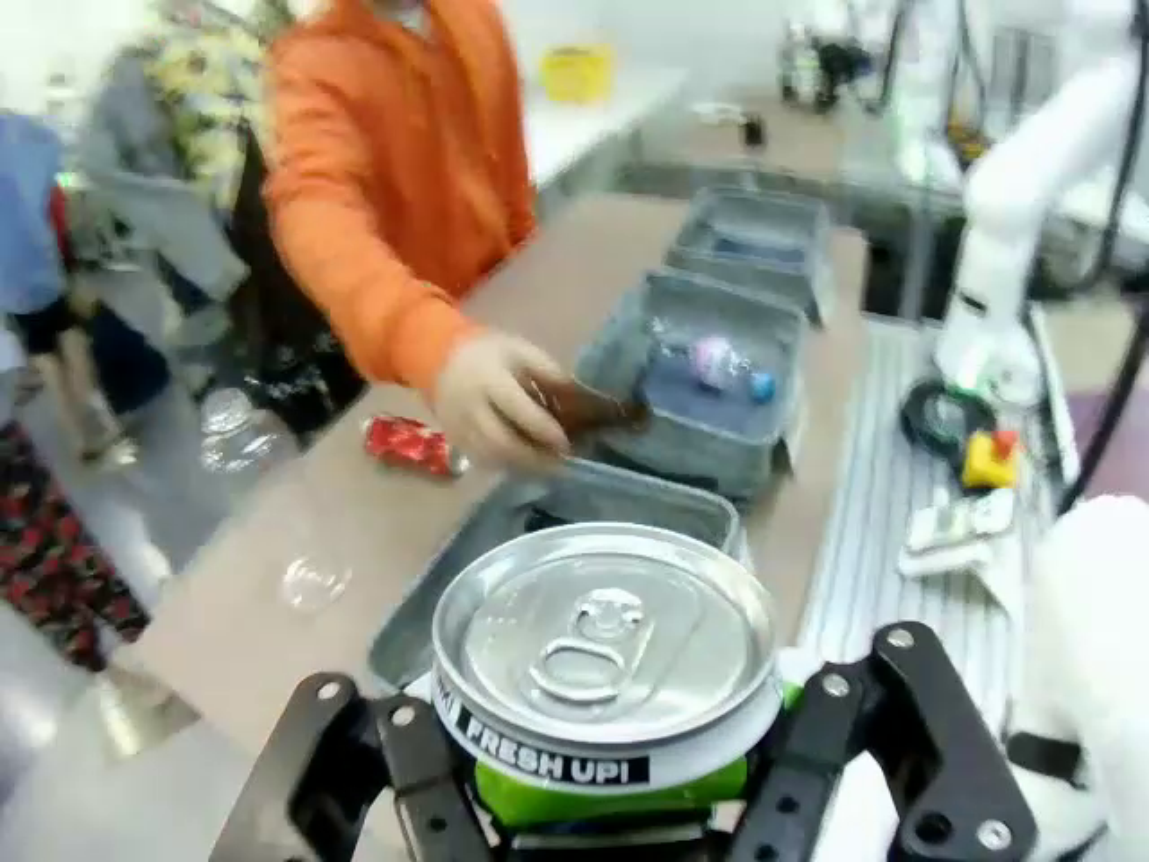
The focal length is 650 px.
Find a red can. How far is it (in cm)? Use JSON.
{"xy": [397, 440], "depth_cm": 71.6}
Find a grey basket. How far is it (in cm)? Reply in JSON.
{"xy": [584, 492], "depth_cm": 62.7}
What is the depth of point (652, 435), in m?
0.621
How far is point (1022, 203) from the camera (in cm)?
70.7
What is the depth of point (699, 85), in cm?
313.0
